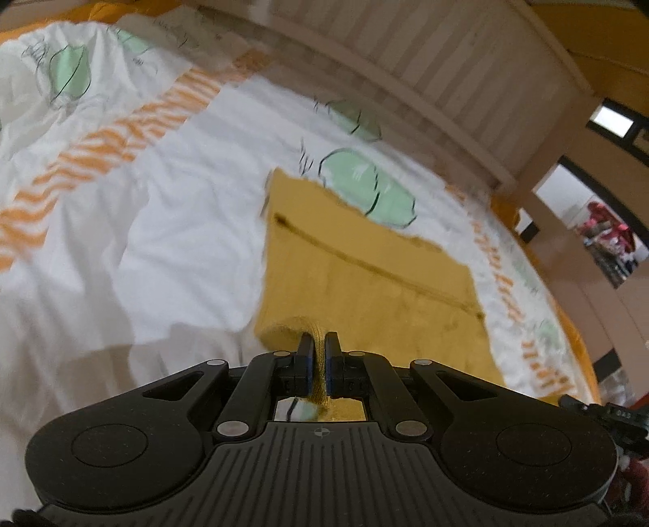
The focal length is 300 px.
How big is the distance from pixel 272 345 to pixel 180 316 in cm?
7.6

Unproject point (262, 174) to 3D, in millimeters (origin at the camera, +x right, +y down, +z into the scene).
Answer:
(-85, -142, 421)

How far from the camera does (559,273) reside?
0.905 metres

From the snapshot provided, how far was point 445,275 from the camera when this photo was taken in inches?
19.02

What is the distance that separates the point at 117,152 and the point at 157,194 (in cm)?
8.8

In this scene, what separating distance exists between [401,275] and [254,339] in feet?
0.826

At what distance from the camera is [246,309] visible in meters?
0.250

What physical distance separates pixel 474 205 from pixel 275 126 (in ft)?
2.546

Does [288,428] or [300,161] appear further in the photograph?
[300,161]

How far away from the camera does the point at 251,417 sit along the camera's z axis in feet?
0.209

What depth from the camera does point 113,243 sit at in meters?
0.206

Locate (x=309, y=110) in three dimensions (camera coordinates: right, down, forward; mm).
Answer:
(-31, -458, 772)

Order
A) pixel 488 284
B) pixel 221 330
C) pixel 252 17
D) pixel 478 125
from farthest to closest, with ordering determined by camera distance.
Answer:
pixel 478 125 → pixel 252 17 → pixel 488 284 → pixel 221 330

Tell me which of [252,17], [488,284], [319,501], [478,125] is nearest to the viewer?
[319,501]

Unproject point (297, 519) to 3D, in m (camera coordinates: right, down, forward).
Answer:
(-0.004, 0.041, 0.037)

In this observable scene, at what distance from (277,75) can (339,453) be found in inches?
41.35

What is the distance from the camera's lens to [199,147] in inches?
14.82

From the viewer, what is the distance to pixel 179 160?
331 millimetres

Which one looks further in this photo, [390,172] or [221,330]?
[390,172]

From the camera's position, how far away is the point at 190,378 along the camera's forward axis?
0.270ft

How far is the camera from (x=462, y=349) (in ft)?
1.211

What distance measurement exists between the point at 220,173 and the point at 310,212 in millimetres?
131

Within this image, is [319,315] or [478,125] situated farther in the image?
[478,125]
